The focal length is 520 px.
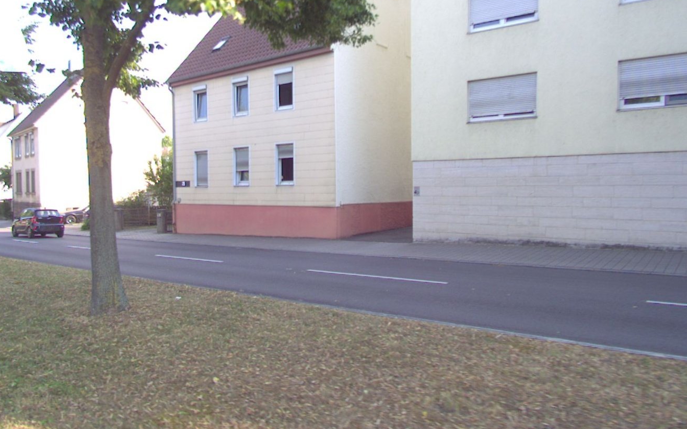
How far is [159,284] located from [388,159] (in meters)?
14.7

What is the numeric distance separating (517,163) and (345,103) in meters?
6.60

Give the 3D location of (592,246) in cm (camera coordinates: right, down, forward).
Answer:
(651, 81, 1484)

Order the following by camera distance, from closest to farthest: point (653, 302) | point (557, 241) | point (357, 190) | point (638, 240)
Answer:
point (653, 302) → point (638, 240) → point (557, 241) → point (357, 190)

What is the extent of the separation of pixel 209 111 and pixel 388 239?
9680 millimetres

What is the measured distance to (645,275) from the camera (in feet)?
36.4

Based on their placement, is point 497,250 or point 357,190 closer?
point 497,250

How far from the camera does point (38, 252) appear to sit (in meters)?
16.6

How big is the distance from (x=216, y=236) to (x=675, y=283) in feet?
54.8

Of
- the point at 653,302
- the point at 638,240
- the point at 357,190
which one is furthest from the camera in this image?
the point at 357,190

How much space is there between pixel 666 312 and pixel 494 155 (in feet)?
29.8

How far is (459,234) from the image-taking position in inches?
658

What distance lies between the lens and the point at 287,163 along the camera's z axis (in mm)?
22966

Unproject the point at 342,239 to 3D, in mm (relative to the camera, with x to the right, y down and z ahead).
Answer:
(-53, 898, 19182)

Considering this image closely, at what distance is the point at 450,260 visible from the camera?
13738mm

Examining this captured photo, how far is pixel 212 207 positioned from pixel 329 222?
20.6 ft

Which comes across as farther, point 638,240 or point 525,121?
point 525,121

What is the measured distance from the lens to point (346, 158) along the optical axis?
19.4 m

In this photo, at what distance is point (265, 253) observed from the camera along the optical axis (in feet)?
53.4

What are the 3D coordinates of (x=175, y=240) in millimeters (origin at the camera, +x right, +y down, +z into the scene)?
(-7341, 1094, 22046)

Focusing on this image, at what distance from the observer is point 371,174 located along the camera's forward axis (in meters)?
20.9

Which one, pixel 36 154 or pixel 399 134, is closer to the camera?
pixel 399 134

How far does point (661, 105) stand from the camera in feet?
45.9
